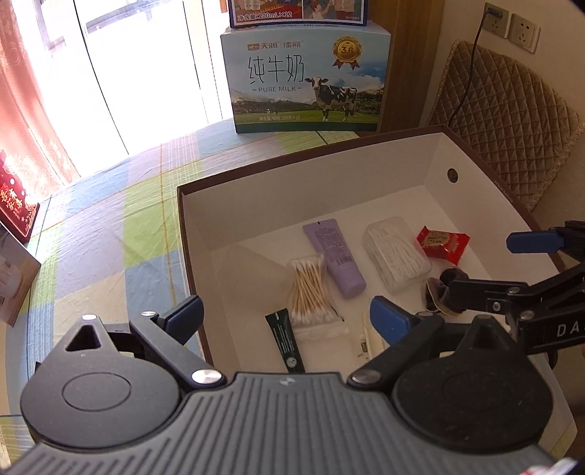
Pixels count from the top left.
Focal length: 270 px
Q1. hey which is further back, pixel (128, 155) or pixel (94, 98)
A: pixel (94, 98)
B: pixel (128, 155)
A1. A

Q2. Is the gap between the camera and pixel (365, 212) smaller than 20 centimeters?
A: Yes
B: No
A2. B

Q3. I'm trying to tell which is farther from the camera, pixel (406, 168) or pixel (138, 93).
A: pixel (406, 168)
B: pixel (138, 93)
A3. B

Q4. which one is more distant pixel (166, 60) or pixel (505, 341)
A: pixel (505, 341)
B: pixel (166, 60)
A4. B

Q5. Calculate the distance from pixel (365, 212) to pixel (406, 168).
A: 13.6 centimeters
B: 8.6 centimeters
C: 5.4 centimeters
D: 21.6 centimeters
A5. B

